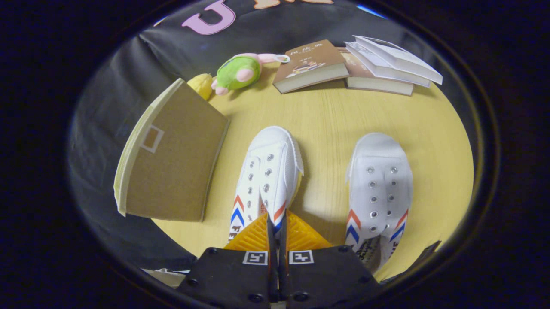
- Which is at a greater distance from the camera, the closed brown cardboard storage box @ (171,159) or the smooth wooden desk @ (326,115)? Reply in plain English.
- The smooth wooden desk is more distant.
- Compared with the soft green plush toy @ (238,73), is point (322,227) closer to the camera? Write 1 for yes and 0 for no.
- 1
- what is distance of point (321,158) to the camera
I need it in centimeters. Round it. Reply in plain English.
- Approximately 21 centimetres.
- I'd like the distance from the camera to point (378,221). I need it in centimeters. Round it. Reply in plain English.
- 10 centimetres, roughly.
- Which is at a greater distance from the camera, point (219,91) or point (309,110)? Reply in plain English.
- Point (219,91) lies farther out.
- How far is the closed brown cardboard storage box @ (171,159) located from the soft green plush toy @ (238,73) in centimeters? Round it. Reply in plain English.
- Approximately 27 centimetres.
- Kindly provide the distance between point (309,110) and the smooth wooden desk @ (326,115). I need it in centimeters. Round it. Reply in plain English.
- approx 4 centimetres
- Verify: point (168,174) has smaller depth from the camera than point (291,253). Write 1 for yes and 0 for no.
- 0
